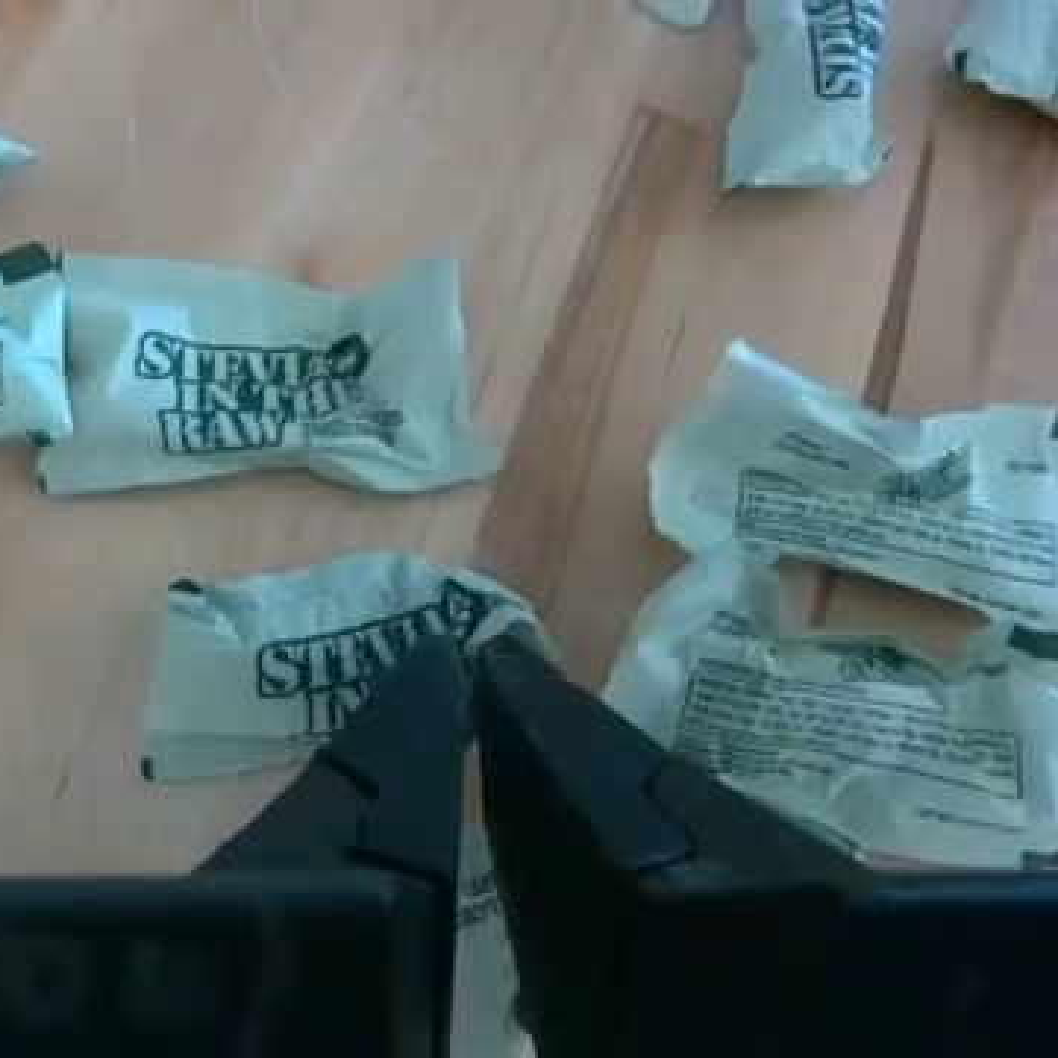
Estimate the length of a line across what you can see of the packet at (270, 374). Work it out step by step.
True size: about 4.9 cm
Endpoints: (74, 374), (468, 374)
Apparent size = 468 - 74 = 394 px
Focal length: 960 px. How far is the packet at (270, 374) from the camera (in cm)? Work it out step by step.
Depth = focal length * true size / apparent size = 960 * 4.9 / 394 = 11.9 cm
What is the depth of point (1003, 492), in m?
0.119
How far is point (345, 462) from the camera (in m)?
0.120
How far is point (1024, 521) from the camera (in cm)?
11.8
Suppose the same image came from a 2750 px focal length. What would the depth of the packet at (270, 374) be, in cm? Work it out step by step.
Depth = focal length * true size / apparent size = 2750 * 4.9 / 394 = 34.2 cm
